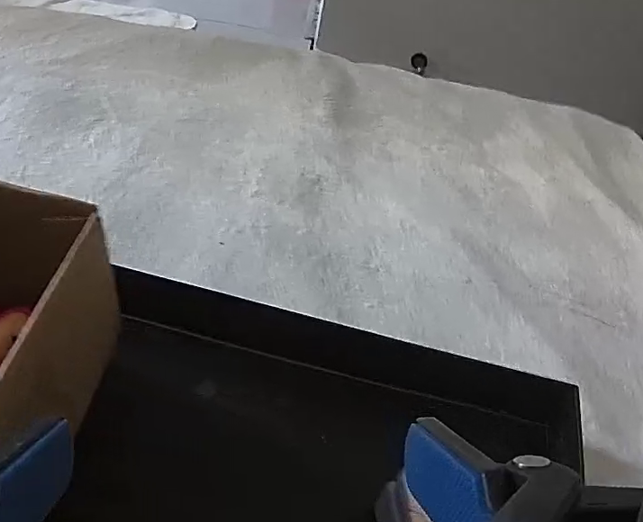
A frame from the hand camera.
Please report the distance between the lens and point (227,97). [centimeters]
59.6 cm

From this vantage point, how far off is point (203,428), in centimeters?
32.0 cm

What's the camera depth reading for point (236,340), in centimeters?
35.9 cm

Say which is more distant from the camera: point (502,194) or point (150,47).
point (150,47)

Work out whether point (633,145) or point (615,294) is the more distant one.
point (633,145)

